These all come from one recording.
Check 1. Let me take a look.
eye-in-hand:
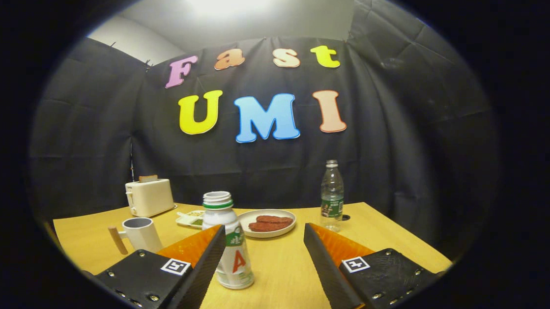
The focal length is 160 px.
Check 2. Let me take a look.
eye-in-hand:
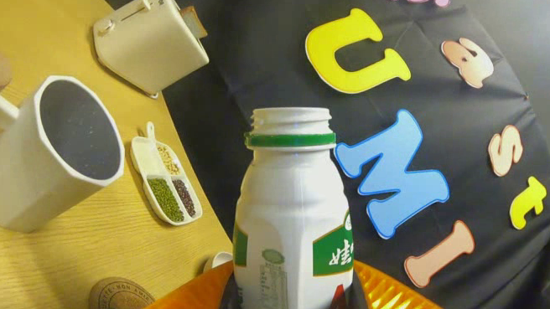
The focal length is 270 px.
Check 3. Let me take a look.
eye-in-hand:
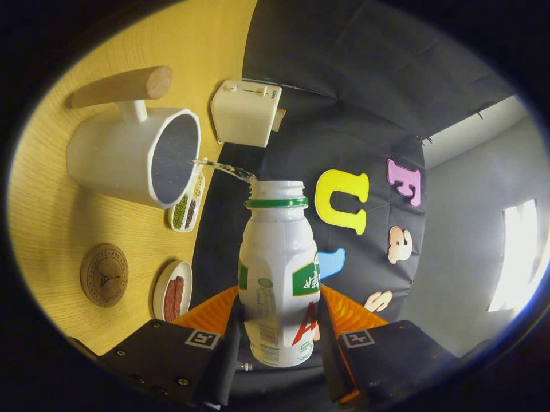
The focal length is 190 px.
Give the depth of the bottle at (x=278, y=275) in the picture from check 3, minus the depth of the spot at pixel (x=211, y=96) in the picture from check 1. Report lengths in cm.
-73.9 centimetres.

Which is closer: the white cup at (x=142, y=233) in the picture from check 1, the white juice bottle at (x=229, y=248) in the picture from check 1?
The white juice bottle.

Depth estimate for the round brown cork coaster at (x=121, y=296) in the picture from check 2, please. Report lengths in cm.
About 17.4 centimetres.

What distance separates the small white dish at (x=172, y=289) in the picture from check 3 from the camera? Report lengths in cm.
About 32.2 centimetres.

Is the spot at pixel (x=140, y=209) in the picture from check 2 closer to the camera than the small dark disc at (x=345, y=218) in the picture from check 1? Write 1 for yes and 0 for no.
1

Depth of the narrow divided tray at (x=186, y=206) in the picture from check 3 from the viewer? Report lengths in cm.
About 37.4 centimetres.

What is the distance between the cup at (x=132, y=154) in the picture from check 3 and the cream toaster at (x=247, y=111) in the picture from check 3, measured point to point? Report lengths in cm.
About 35.3 centimetres.

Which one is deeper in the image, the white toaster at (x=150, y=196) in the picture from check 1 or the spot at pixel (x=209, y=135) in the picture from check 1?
The spot at pixel (x=209, y=135) in the picture from check 1.

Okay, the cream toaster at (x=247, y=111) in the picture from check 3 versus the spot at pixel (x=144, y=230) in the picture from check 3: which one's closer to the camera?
The spot at pixel (x=144, y=230) in the picture from check 3.

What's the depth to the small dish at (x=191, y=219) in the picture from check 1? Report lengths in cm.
About 45.2 centimetres.

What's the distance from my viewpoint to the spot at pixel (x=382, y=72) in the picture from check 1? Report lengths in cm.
About 71.9 centimetres.

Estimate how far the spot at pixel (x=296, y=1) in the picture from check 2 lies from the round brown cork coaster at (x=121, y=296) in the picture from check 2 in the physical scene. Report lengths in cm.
About 88.7 centimetres.

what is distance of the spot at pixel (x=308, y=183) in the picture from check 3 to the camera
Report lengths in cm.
About 74.2 centimetres.

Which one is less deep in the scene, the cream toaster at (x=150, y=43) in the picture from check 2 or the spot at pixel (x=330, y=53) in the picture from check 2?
The cream toaster at (x=150, y=43) in the picture from check 2.

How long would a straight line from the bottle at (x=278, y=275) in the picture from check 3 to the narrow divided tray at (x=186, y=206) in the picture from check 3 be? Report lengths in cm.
About 34.2 centimetres.

